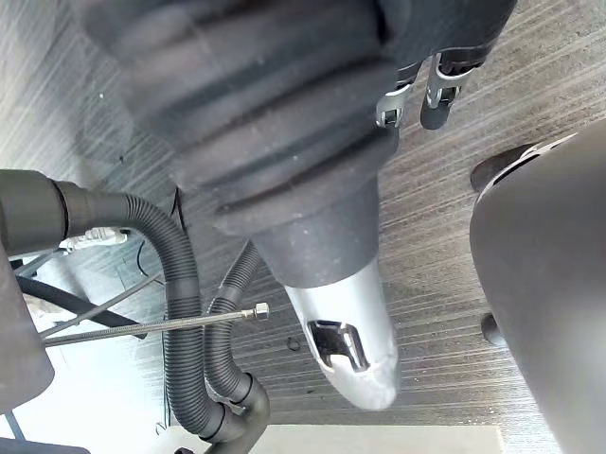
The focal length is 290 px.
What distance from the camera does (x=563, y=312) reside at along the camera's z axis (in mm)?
107

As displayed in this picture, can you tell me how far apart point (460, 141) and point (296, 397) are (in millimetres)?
738

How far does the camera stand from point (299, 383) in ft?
2.56

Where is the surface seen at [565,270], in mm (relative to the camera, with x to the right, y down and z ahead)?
(101, 12, 107)

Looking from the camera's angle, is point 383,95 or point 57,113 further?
point 57,113

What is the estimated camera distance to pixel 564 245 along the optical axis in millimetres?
107

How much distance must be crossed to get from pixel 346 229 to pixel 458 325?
64.9 centimetres

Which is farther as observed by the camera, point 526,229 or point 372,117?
point 526,229

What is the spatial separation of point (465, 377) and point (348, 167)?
720mm

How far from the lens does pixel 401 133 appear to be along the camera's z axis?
0.59 metres

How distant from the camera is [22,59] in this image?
1062mm

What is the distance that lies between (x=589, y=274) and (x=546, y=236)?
0.02 m

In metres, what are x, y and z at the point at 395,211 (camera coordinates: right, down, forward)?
(0.216, -0.059, 0.618)

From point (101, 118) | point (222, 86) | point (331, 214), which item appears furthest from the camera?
point (101, 118)

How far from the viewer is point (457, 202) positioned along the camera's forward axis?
0.57m

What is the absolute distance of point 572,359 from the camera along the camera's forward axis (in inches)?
4.17

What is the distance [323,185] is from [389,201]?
59.3 centimetres

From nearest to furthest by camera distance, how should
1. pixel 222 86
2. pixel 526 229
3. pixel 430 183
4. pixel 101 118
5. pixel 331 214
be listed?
pixel 222 86 < pixel 331 214 < pixel 526 229 < pixel 430 183 < pixel 101 118

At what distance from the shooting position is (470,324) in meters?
0.60

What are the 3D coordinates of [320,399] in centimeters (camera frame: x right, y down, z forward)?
(6.7, 42.6, 75.8)

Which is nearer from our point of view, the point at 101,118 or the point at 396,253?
the point at 396,253

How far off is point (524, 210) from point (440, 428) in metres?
0.73

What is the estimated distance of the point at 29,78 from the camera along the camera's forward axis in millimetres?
1053
